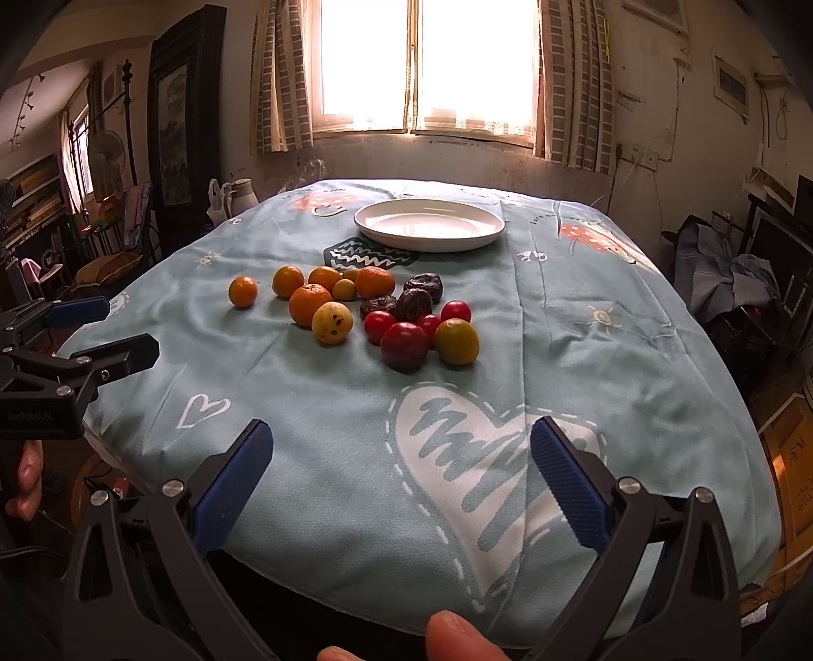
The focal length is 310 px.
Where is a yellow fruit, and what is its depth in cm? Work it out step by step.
Pixel: (331, 324)
Endpoints: (319, 341), (344, 305)
Size in pixels = sqrt((344 - 319)^2 + (341 - 305)^2) = 44 px
Physical size ≈ 4.1 cm
Depth = focal length * physical size / size in pixels = 310 * 4.1 / 44 = 28.9 cm
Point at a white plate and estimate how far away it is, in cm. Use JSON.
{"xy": [425, 226], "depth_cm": 54.0}
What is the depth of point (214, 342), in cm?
29.1
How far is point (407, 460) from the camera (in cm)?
18.3
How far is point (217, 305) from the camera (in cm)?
34.8
